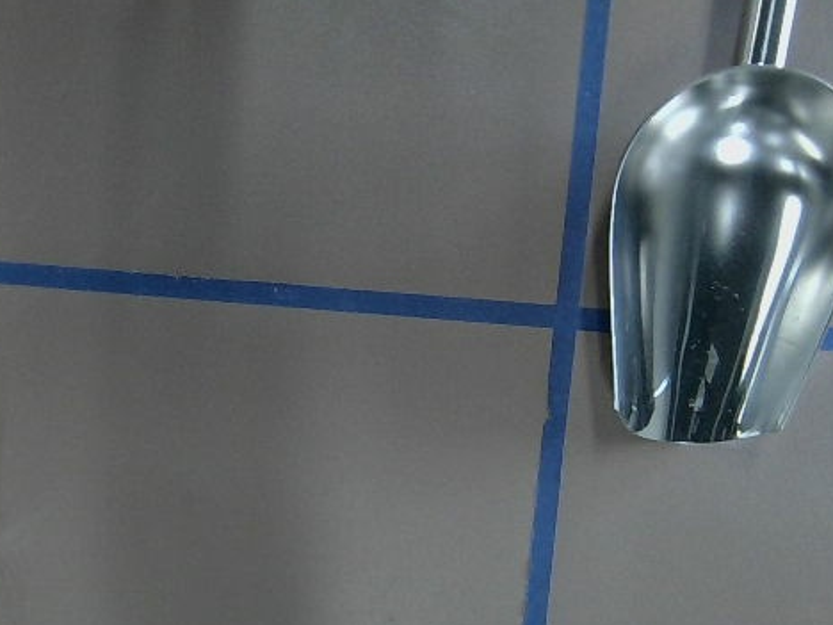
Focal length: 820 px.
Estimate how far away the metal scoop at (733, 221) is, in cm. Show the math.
Actual span ≈ 14.8 cm
Opposite edges: (662, 438), (784, 70)
Span in the image = sqrt((784 - 662)^2 + (438 - 70)^2) = 388 px
Distance from the camera = focal length * actual span / span in the image = 820 * 14.8 / 388 = 31.3 cm
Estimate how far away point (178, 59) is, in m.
0.355
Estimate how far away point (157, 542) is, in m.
0.366
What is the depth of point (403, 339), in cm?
35.8
